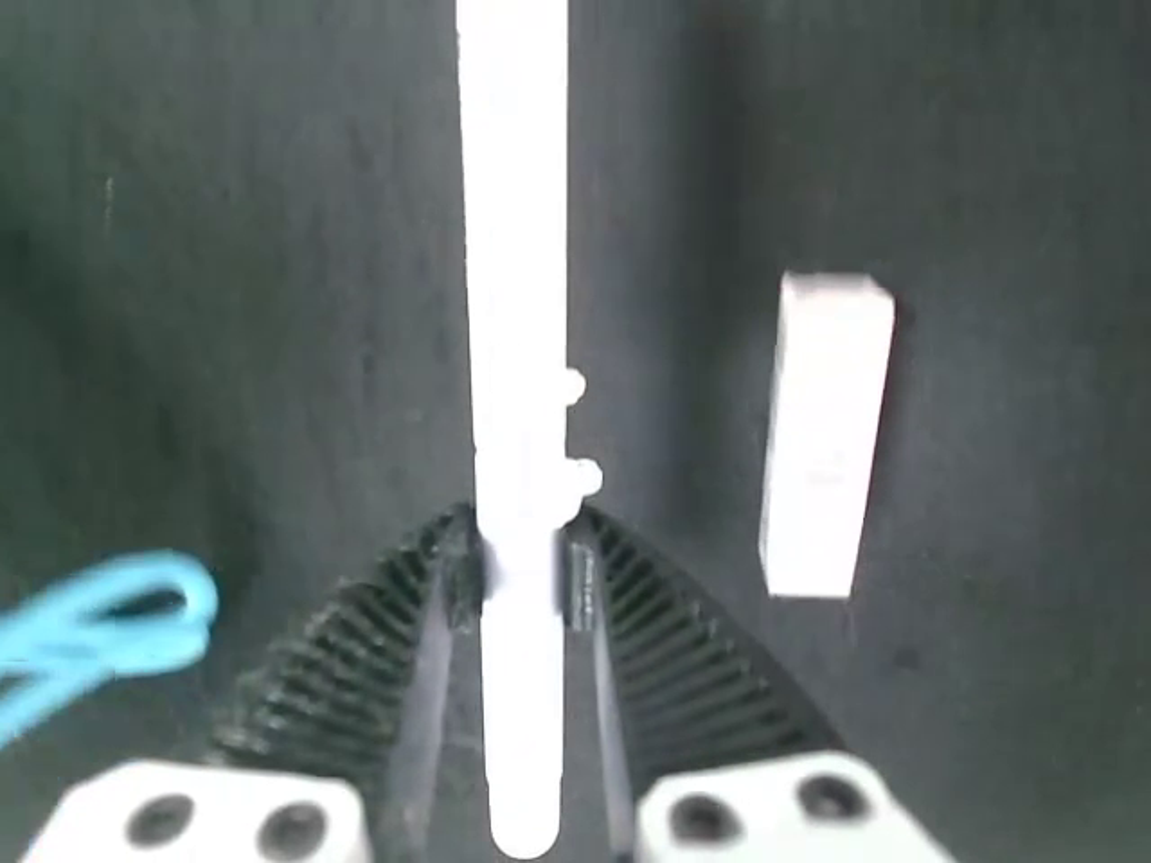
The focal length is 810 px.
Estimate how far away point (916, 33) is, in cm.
13.2
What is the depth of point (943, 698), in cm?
19.0
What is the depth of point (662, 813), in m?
0.08
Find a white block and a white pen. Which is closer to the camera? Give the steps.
White block: at (826, 434), depth ~ 14.7 cm
White pen: at (513, 270), depth ~ 10.9 cm
Depths: 10.9 < 14.7
Closer to the camera: white pen
